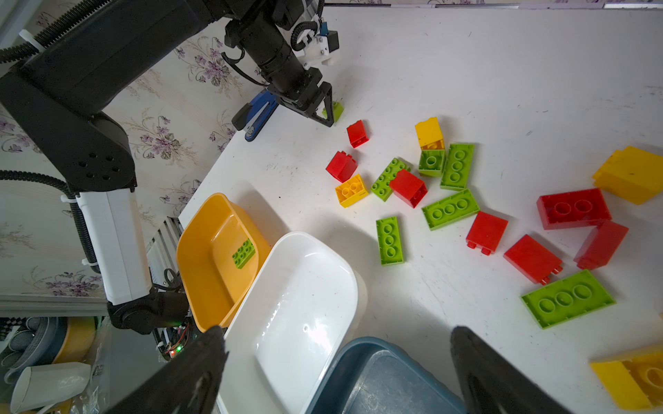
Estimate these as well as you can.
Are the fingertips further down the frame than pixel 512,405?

No.

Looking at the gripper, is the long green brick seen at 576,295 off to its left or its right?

Right, I think.

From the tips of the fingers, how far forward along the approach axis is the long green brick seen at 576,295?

About 99 millimetres along the axis.

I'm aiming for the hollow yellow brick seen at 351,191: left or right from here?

right

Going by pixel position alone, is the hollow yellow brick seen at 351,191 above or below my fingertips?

The hollow yellow brick seen at 351,191 appears above the fingertips in the picture.

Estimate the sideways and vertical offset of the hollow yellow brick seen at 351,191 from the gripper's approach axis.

It's 31 millimetres to the right and 69 millimetres down.

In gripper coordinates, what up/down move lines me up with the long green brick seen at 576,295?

The gripper's vertical error to the long green brick seen at 576,295, expressed in its own frame, is 87 millimetres down.

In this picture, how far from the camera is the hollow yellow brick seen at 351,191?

Roughly 388 millimetres.

